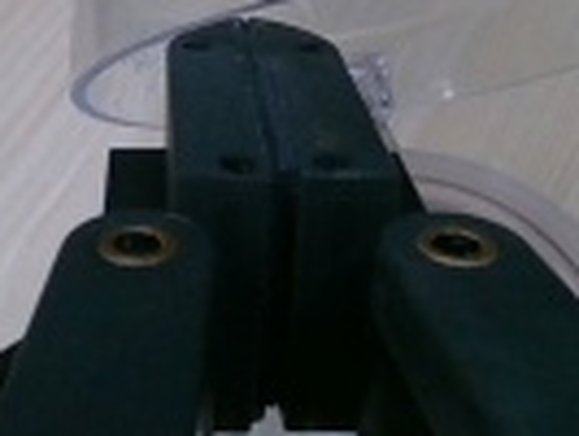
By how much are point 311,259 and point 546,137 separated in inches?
8.43

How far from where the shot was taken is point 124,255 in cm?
7.6

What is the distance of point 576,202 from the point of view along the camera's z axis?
272mm

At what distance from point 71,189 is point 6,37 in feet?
0.22

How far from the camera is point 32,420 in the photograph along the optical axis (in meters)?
0.06

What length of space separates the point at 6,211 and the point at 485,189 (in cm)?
15.9

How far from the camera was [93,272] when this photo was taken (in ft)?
0.24

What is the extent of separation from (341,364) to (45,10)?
0.843 ft

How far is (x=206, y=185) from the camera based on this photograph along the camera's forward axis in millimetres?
81

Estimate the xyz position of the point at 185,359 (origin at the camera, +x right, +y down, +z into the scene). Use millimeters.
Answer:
(-7, 9, 63)

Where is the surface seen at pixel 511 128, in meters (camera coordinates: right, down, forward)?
(0.064, -0.027, 0.284)

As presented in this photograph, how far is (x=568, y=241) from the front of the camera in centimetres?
16.6

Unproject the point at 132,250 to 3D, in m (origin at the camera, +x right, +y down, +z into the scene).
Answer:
(-0.013, 0.003, 0.078)

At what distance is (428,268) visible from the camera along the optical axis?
7.5 cm

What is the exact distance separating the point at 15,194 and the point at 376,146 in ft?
0.70

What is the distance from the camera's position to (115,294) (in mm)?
69

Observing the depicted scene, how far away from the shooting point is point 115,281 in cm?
7.1
